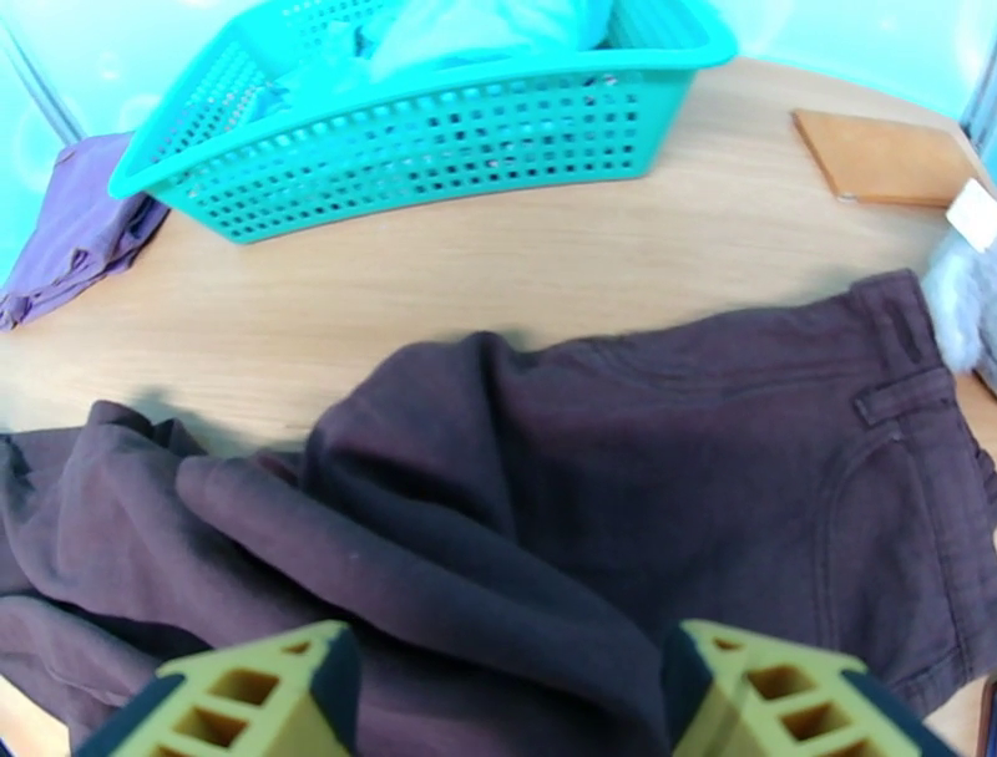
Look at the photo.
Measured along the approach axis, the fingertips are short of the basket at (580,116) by 7.9 inches.
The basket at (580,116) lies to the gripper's right.
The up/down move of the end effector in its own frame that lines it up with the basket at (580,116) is 3.9 inches up.
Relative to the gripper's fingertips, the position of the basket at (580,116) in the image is higher.
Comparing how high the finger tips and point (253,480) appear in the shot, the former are lower.
